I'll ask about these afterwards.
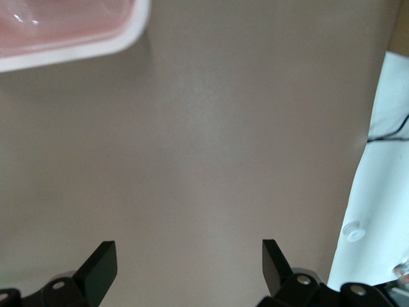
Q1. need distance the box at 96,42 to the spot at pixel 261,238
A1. Around 63.2 centimeters

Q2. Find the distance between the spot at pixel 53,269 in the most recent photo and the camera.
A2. Around 63.4 centimeters

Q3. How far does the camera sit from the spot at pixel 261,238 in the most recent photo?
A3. Around 71.2 centimeters

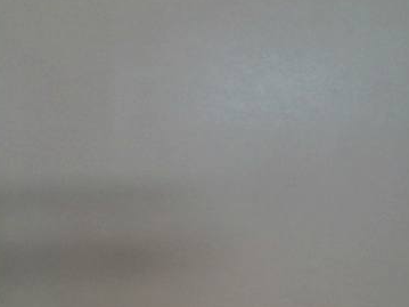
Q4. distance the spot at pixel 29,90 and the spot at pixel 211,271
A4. Around 35.0 centimeters

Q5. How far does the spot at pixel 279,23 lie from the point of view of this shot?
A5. Around 58.9 centimeters

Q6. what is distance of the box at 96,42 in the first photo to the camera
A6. Around 29.6 centimeters

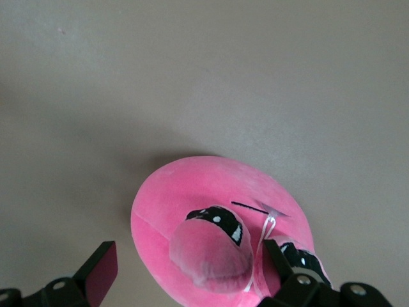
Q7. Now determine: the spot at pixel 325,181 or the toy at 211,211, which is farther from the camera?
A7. The spot at pixel 325,181

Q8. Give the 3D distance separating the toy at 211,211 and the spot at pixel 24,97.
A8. Around 29.5 centimeters

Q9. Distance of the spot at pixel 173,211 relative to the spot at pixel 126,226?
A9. Around 14.3 centimeters

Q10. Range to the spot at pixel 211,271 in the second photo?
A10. Around 60.9 centimeters

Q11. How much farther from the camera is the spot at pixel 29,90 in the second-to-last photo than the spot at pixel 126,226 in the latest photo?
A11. 27.5 centimeters

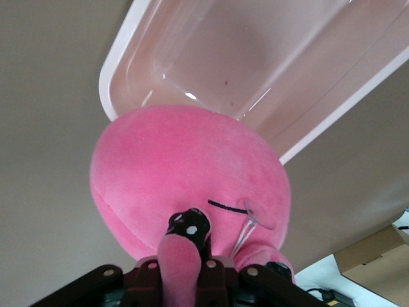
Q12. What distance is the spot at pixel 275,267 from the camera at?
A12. Around 14.0 centimeters

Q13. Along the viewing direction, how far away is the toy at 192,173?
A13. Around 17.4 centimeters

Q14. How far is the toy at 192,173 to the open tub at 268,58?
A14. Around 27.8 centimeters

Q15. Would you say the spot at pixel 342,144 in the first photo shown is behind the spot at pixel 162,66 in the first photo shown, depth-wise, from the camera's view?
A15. Yes

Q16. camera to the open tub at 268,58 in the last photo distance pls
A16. Around 37.5 centimeters

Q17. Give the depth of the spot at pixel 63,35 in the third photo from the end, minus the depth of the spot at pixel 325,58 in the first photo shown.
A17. 12.0 centimeters

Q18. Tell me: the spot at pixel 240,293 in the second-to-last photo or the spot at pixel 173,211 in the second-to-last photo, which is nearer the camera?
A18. The spot at pixel 240,293 in the second-to-last photo

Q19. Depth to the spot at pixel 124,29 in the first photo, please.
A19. Around 30.0 centimeters

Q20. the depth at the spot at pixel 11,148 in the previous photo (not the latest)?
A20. Around 31.3 centimeters

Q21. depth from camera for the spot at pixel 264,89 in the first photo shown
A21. Around 48.1 centimeters

